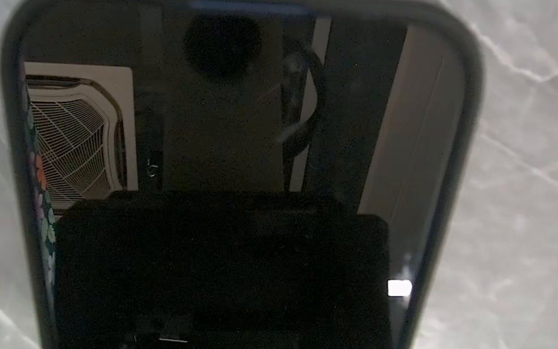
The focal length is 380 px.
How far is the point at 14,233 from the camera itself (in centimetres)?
10.0

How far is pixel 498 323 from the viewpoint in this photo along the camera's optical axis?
11.4 centimetres

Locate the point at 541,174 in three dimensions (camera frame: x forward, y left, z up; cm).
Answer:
(10.9, -6.7, -0.1)

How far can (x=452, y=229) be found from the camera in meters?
0.109

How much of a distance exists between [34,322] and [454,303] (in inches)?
4.89

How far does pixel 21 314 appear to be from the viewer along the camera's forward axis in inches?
4.05

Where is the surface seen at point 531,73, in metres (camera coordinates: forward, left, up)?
(0.106, -0.061, 0.022)

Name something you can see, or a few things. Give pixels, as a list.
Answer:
- black phone (232,194)

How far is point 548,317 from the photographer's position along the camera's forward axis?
11.5 cm

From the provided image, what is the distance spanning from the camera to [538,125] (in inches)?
4.23

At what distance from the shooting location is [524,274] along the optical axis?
0.113m

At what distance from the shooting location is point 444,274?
0.111 meters

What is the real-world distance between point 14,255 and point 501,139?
0.451 feet
